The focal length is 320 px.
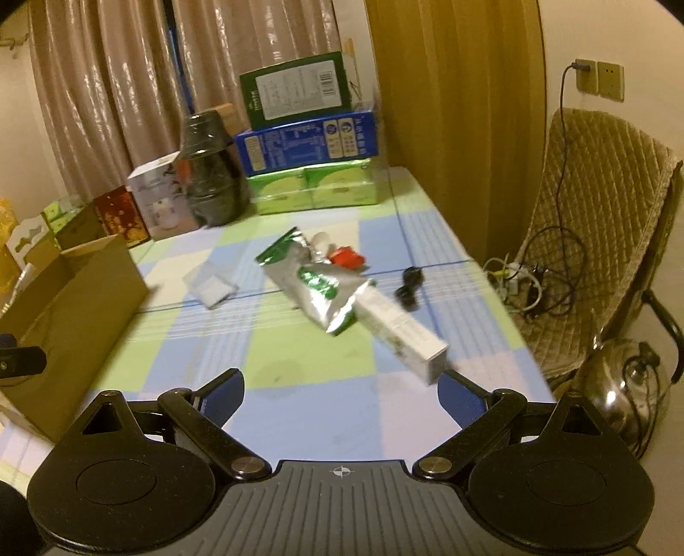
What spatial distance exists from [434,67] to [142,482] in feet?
2.852

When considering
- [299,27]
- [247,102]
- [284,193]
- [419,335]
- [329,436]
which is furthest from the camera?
[299,27]

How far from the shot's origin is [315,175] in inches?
23.41

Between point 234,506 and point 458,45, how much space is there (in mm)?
900

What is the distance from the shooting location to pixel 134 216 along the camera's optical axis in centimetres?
64.5

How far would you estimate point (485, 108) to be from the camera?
683mm

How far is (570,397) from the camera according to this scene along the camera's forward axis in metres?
0.072

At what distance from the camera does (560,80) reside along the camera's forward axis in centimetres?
55.7

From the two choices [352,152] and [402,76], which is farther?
[402,76]

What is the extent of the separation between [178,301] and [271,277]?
0.560 feet

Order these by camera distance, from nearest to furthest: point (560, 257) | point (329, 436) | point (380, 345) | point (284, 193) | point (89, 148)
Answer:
point (329, 436)
point (380, 345)
point (284, 193)
point (560, 257)
point (89, 148)

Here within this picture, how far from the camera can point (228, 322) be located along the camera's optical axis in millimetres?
415

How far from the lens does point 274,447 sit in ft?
0.858

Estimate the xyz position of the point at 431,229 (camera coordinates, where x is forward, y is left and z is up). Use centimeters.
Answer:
(51.4, -14.9, 11.2)

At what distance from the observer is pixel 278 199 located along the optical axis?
0.636 m

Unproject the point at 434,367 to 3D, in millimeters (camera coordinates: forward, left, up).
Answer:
(276, -83, -65)

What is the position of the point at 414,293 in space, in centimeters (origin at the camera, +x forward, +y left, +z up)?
(39.9, -9.2, 0.4)

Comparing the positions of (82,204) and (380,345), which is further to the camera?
(82,204)

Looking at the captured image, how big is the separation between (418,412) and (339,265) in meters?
0.217

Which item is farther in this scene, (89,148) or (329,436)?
(89,148)

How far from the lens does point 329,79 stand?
477 millimetres

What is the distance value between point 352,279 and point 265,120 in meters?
0.385

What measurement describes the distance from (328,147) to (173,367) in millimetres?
461
